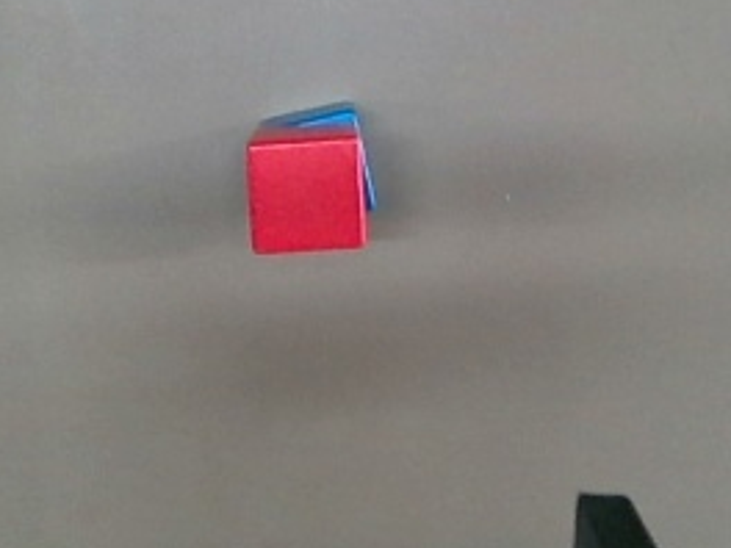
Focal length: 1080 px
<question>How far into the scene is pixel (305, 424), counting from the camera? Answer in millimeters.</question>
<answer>That's 585 millimeters.</answer>
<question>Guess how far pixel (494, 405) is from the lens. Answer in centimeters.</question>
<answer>Close to 58.7 centimeters.</answer>
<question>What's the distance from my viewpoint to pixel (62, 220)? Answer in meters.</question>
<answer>The camera is 0.551 meters from pixel (62, 220).</answer>
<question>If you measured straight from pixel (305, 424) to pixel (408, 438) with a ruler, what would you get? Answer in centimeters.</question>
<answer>I get 5.5 centimeters.</answer>
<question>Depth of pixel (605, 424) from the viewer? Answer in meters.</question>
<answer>Close to 0.592 meters.</answer>
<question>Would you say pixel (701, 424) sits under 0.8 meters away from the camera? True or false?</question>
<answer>True.</answer>
